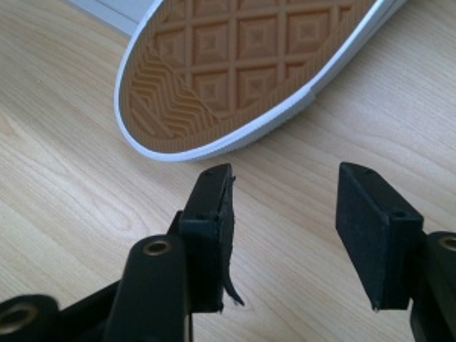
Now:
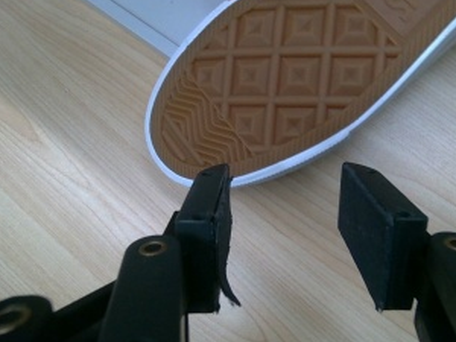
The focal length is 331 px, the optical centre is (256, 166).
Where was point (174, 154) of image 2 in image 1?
[144, 130]
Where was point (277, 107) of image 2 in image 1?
[238, 71]
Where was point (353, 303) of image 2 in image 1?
[336, 264]
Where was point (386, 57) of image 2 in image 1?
[340, 9]
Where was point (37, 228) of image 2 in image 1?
[20, 220]
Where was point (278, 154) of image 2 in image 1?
[244, 117]
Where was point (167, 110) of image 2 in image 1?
[134, 87]
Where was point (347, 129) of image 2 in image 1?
[308, 85]
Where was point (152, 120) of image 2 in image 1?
[121, 99]
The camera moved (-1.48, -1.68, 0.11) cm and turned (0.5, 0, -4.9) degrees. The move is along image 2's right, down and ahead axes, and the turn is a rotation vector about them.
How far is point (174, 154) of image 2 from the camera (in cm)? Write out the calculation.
Same point in image 1: (144, 130)
Lens distortion: small
Without the rotation = (144, 130) rotated by (-0.5, 0, 4.9) degrees = (147, 123)
Parallax in y = 123 - 154 = -31 px
Pixels from centre = 123 - 166 = -43 px
Depth = (focal length * move down - pixels from centre * move ahead) / parallax = (331 * (-1.68) - (-43) * 0.11) / (-31) = (-556.08 - (-4.73)) / (-31) = -551.35 / (-31) = 17.8 cm
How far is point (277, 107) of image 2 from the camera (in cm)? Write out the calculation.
Same point in image 1: (238, 71)
Lens distortion: small
Without the rotation = (238, 71) rotated by (-0.5, 0, 4.9) degrees = (246, 73)
Parallax in y = 73 - 107 = -34 px
Pixels from centre = 73 - 166 = -93 px
Depth = (focal length * move down - pixels from centre * move ahead) / parallax = (331 * (-1.68) - (-93) * 0.11) / (-34) = (-556.08 - (-10.23)) / (-34) = -545.85 / (-34) = 16.1 cm
